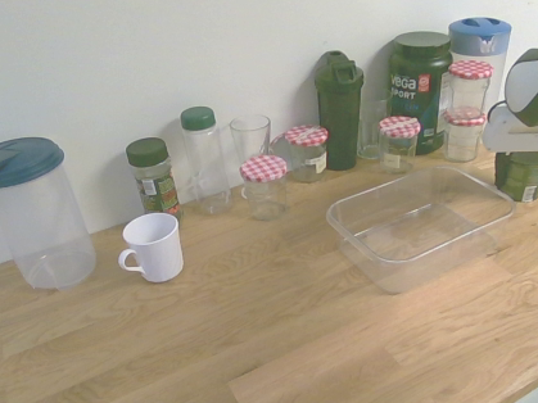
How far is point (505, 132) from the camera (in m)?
0.815
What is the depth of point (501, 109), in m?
0.797
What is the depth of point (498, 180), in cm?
91.0
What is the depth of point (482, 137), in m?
0.846
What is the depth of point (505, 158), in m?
0.865
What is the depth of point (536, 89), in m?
0.620
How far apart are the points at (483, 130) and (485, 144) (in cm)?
2.7
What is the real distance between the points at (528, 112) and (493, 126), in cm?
16.6
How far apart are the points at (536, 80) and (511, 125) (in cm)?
19.2
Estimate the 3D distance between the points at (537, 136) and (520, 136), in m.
0.027
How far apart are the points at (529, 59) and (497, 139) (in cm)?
20.8
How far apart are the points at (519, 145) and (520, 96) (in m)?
0.208
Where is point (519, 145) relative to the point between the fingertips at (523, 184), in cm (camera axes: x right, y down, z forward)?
-4.7, -5.4, -9.2
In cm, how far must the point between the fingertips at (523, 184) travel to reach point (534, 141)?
11.8
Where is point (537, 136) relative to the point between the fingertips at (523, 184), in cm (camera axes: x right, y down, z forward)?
-2.4, -6.6, -10.7
